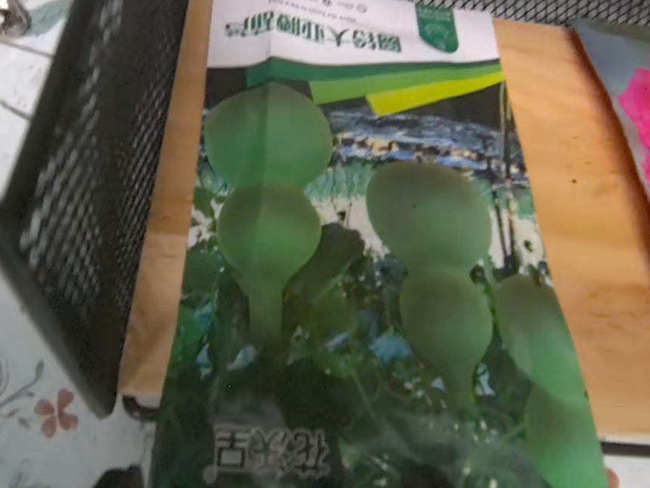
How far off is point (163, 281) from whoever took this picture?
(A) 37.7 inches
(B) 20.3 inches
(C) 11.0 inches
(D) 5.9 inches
D
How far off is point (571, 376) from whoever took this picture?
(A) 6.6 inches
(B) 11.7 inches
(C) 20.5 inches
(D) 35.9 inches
A
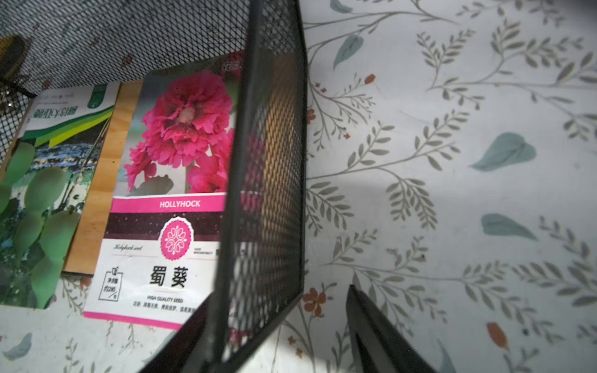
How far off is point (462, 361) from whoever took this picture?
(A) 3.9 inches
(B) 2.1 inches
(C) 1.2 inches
A
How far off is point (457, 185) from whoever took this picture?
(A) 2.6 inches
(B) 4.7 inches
B
